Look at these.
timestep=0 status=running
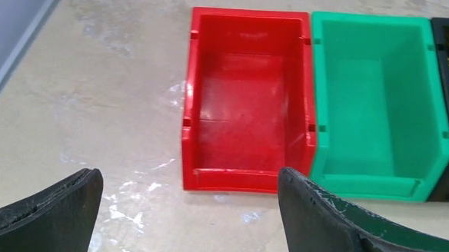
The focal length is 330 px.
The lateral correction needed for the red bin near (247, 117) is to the right.
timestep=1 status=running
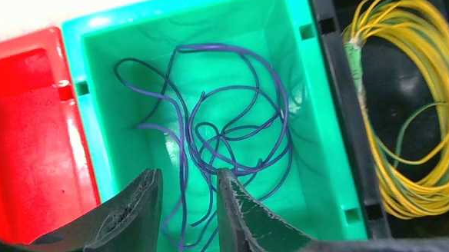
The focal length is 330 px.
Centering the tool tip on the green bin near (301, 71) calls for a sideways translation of 0.054m right.
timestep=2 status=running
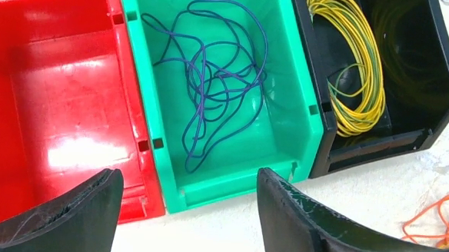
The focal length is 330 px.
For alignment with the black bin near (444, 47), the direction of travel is right.
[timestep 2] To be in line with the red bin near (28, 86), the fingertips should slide 0.146m left.
